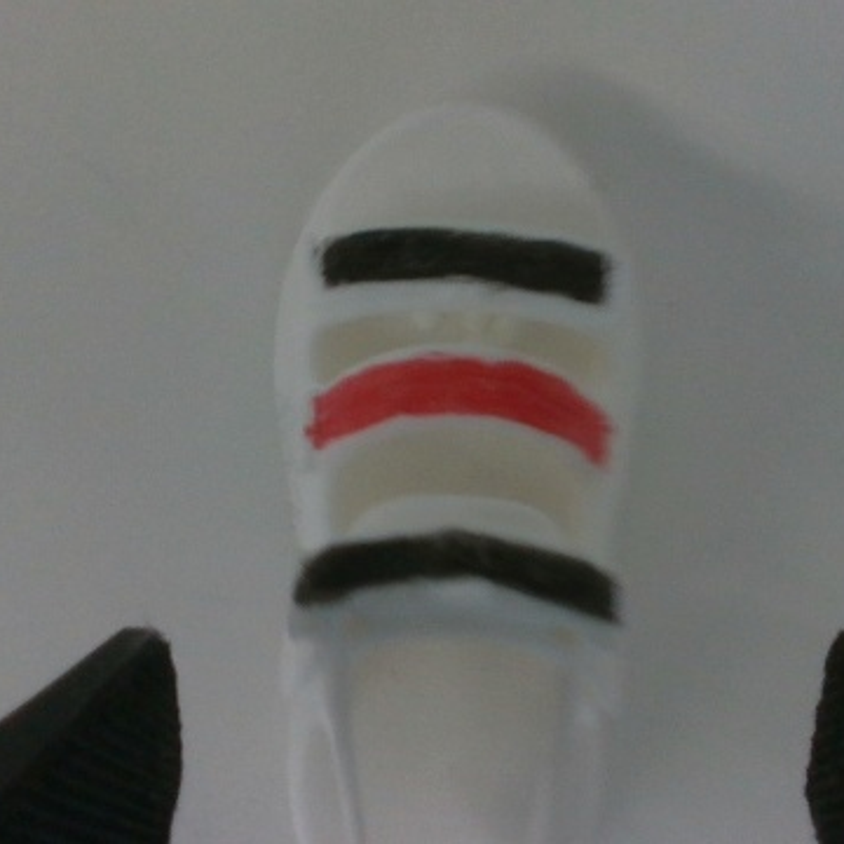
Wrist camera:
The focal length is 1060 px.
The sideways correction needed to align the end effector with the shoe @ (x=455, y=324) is 0.5 cm left.
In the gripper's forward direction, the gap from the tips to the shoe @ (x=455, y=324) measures 6.0 cm.
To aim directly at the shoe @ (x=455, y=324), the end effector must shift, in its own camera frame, up.
